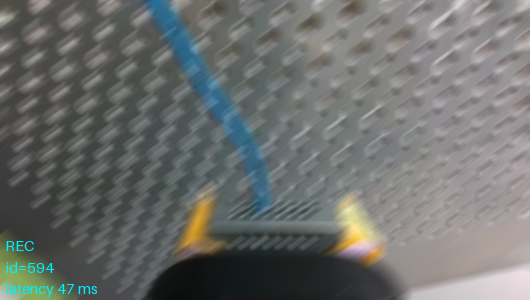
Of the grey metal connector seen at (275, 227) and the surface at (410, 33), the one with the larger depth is the surface at (410, 33).
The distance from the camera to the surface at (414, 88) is 20.0 cm.
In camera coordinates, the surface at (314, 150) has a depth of 22.3 cm.
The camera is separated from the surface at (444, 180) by 24.1 cm.
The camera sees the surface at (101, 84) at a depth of 19.4 cm.
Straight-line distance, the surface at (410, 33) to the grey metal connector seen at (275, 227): 12.7 cm.
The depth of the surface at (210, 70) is 19.1 cm.
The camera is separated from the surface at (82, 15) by 17.4 cm.
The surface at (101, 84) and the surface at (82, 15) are 3.4 cm apart.
